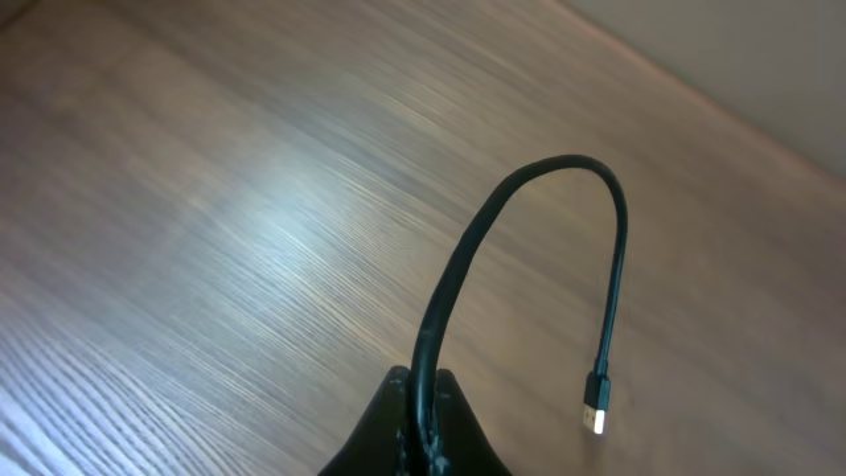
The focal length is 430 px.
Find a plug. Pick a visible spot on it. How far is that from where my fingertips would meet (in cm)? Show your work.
Where the fingertips would meet: pixel (419, 391), depth ≈ 9.5 cm
Plug: pixel (598, 388), depth ≈ 34.6 cm
Ahead = object depth - fingertip depth = 34.6 - 9.5 = 25.1 cm
Right of the fingertips ≈ 14.2 cm
Down from the fingertips ≈ 8.7 cm
Straight-line distance = sqrt(ahead^2 + right^2 + down^2) = sqrt(25.1^2 + 14.2^2 + 8.7^2) = 30.1 cm
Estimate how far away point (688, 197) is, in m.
0.394
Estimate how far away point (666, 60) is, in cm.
41.4
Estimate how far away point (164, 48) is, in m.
0.394
